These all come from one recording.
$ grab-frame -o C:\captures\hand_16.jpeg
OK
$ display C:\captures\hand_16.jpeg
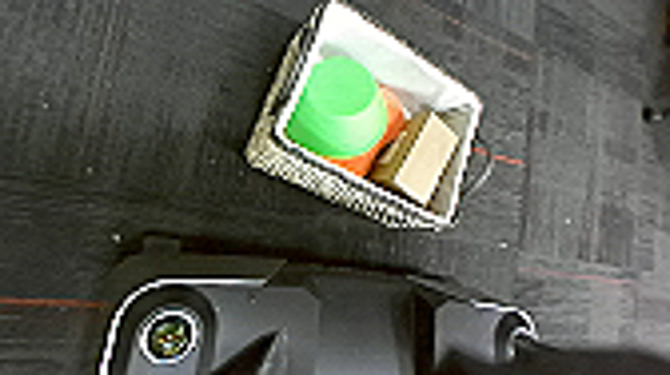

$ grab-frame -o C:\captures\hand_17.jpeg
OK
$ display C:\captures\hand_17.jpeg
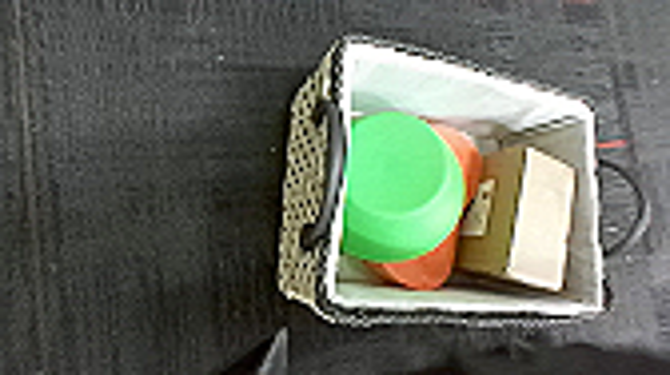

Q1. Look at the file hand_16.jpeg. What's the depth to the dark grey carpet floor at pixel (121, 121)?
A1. about 60.0cm

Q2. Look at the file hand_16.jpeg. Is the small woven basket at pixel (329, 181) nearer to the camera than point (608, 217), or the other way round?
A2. the small woven basket at pixel (329, 181)

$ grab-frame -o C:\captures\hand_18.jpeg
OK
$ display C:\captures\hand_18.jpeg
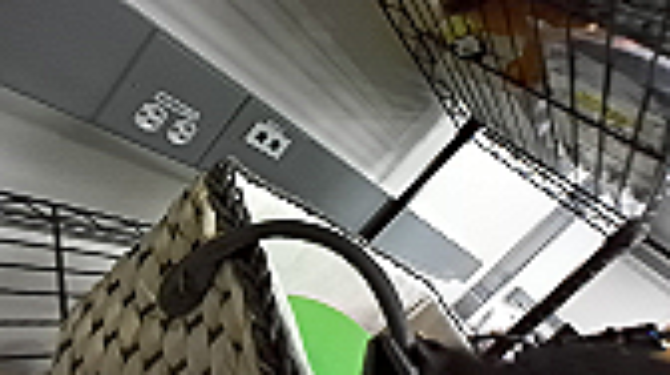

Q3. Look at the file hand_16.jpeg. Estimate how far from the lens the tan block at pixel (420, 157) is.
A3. about 68.4cm

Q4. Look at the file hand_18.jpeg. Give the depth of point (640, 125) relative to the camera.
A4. about 30.2cm

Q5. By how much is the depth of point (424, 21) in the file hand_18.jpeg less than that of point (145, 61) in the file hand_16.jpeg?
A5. 13.7cm

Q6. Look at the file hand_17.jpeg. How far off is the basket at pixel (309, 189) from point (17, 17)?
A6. about 38.2cm

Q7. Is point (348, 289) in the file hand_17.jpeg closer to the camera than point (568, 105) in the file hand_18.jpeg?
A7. nope

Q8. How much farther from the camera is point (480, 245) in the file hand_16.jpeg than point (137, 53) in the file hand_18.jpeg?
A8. 59.1cm

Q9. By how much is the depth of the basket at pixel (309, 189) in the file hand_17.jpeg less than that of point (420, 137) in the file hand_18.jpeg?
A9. 39.2cm

